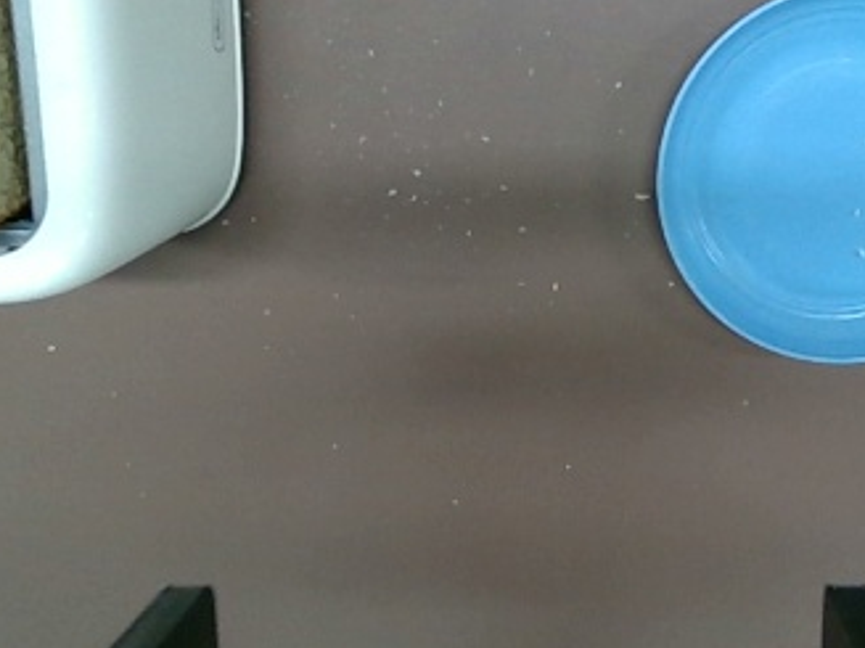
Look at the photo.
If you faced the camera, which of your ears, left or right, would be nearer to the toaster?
right
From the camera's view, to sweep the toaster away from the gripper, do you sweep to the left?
yes
